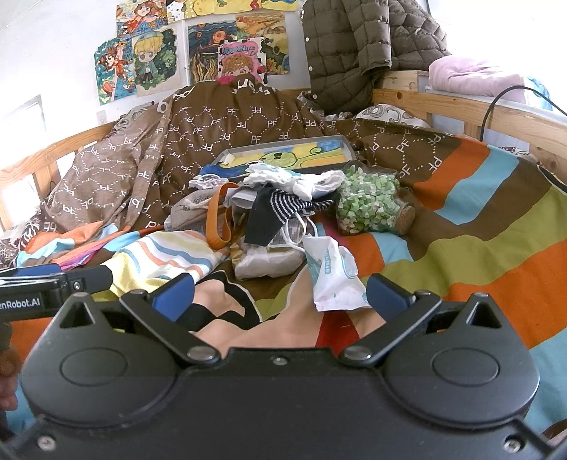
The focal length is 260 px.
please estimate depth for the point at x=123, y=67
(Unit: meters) Around 1.100 meters.
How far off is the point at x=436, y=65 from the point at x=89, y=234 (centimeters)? Around 80.7 centimeters.
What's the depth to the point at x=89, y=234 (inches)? Around 14.0 inches.
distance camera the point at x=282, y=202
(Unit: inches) Around 12.4 inches.
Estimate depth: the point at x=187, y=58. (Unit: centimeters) Around 114.7 centimeters.
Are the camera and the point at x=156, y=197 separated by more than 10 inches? Yes.
